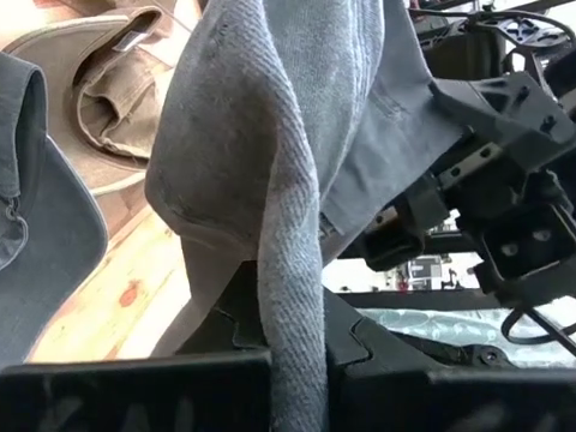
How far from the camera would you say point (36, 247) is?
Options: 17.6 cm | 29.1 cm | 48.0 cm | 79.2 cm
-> 29.1 cm
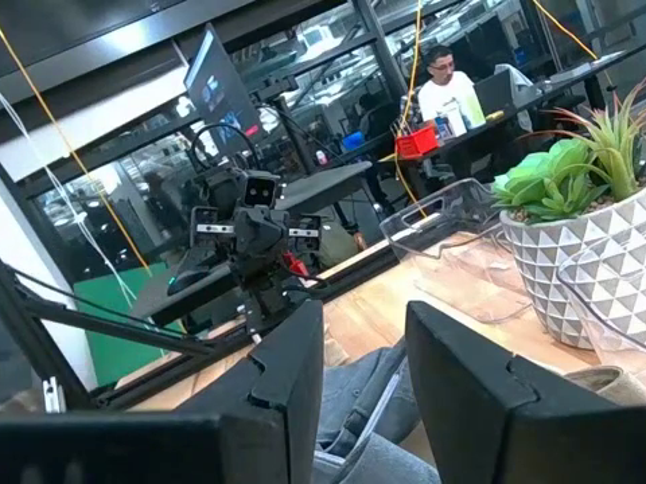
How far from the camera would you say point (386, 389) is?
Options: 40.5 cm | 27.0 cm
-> 40.5 cm
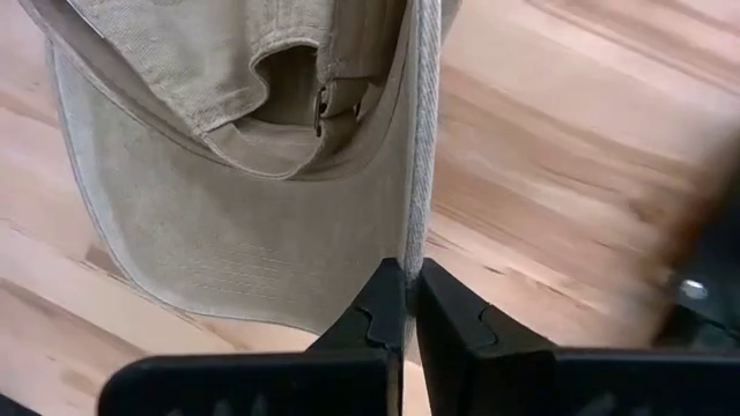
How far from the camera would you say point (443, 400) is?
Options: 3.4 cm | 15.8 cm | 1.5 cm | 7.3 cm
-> 7.3 cm
